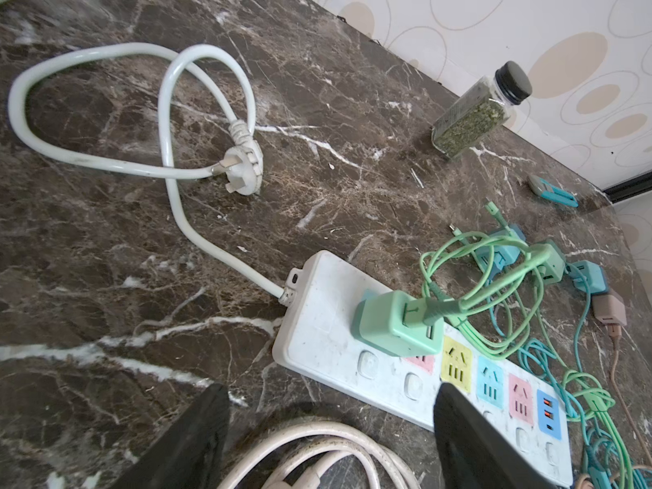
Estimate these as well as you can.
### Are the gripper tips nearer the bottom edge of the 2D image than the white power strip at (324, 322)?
yes

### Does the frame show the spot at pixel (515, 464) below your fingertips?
yes

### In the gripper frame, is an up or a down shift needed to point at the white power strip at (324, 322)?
down

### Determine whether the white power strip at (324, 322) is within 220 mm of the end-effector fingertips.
yes

